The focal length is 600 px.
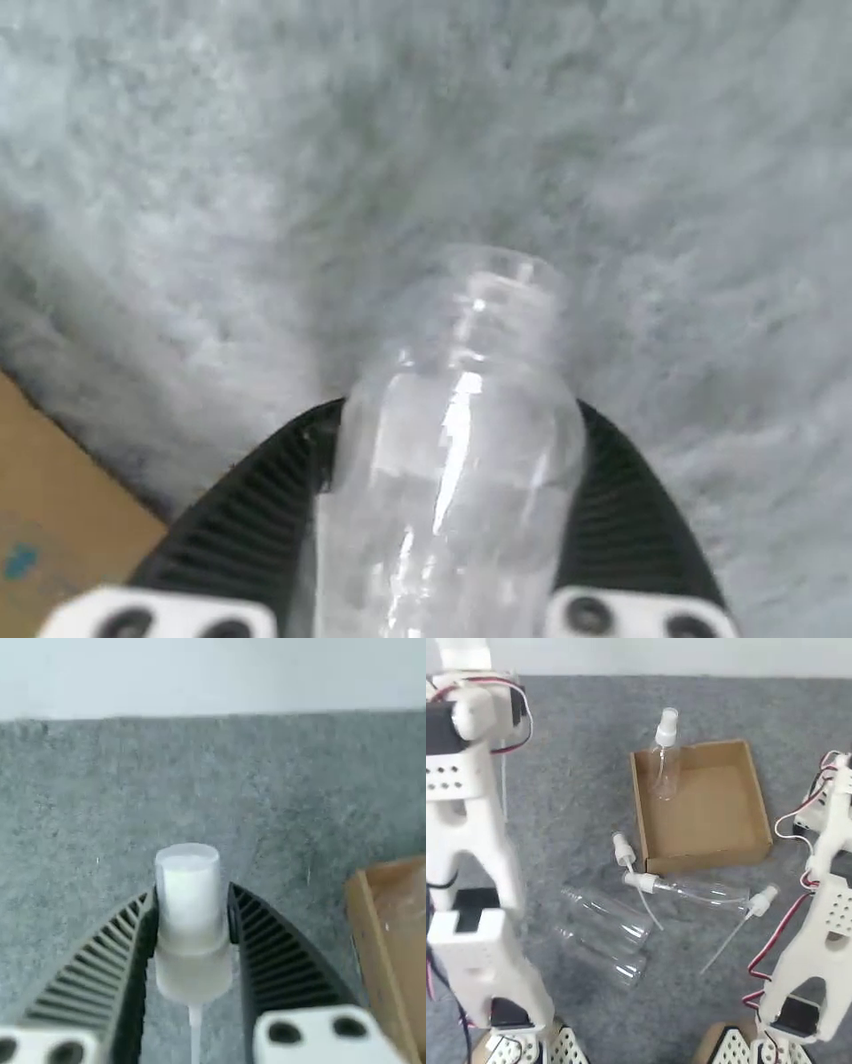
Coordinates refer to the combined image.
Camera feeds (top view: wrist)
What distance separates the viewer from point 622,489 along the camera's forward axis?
4.02 inches

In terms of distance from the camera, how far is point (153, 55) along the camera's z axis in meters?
0.098

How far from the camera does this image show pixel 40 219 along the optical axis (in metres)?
0.111

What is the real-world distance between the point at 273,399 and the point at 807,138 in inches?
4.22

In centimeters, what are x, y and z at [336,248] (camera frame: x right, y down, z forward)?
(-1.8, -1.3, 10.9)

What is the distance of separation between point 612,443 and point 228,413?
77 mm

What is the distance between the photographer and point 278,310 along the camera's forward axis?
0.115 m

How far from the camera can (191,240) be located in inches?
4.35

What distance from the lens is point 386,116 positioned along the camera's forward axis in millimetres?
99

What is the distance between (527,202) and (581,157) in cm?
1.1

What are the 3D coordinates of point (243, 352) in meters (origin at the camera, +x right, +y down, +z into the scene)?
(-0.039, 0.007, 0.119)

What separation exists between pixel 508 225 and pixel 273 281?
1.77 inches

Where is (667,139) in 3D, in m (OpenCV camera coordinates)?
(0.037, -0.029, 0.098)

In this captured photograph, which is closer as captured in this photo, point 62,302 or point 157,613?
point 157,613

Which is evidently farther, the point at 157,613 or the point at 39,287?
the point at 39,287

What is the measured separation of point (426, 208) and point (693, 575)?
7.0cm

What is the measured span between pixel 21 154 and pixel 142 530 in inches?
3.22

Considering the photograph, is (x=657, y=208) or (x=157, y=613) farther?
(x=657, y=208)

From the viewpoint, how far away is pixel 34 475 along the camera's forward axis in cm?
11.8

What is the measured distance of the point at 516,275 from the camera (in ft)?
0.356

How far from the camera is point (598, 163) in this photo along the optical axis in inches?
3.94
